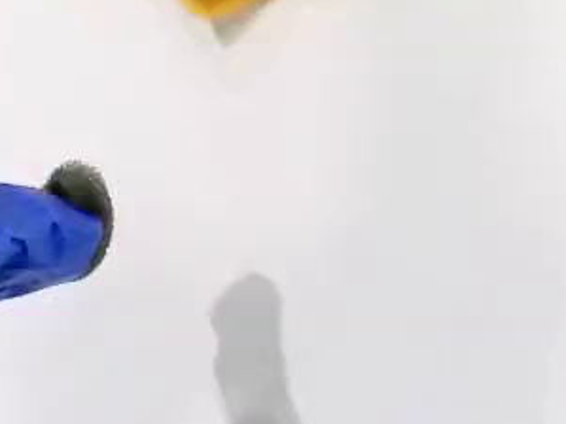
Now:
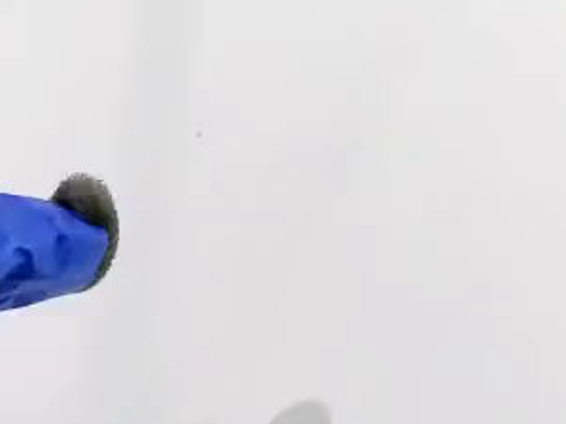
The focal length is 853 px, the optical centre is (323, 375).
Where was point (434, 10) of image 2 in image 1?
out of view
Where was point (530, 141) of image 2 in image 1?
out of view
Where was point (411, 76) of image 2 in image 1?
out of view
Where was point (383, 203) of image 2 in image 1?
out of view
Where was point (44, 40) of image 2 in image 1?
out of view
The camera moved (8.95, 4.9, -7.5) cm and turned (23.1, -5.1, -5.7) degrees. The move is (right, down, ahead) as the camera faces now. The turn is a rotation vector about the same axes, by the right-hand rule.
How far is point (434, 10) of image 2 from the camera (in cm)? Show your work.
In image 1: out of view, so can't triangulate
Depth ≈ 18.1 cm
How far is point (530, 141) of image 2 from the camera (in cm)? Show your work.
In image 1: out of view, so can't triangulate
Depth ≈ 15.4 cm
